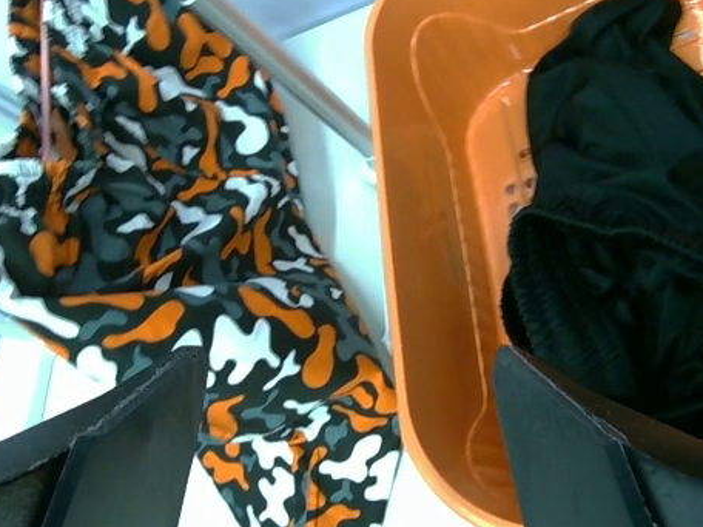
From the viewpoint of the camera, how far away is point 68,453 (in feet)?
0.267

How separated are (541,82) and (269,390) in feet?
0.999

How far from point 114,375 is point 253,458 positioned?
0.772 feet

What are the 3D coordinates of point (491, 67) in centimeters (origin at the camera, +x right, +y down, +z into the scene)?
(11.6, -16.3, 50.4)

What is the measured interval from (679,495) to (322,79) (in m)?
0.660

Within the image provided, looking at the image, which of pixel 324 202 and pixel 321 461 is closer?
pixel 321 461

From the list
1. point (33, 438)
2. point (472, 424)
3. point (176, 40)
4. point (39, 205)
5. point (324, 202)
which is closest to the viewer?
point (33, 438)

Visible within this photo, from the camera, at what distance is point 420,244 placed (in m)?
0.373

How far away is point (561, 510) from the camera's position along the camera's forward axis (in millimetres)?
101

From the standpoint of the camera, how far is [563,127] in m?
0.429

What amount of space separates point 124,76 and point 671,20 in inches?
15.55

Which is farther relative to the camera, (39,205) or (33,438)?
(39,205)

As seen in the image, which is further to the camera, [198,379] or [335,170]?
[335,170]

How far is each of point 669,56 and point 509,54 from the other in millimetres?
123

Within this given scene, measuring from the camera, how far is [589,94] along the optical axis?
1.377 feet

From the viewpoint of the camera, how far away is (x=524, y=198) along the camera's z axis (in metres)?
0.477

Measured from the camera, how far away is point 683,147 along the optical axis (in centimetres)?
38.2

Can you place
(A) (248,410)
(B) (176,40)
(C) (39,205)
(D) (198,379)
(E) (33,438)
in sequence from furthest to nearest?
(B) (176,40), (A) (248,410), (C) (39,205), (D) (198,379), (E) (33,438)

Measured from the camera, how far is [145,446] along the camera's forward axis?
107 millimetres

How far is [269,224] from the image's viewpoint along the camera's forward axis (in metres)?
0.488

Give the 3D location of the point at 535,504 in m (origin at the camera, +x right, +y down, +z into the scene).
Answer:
(0.036, 0.047, 0.116)

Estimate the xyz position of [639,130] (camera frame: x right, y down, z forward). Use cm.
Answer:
(18.9, -8.8, 39.6)
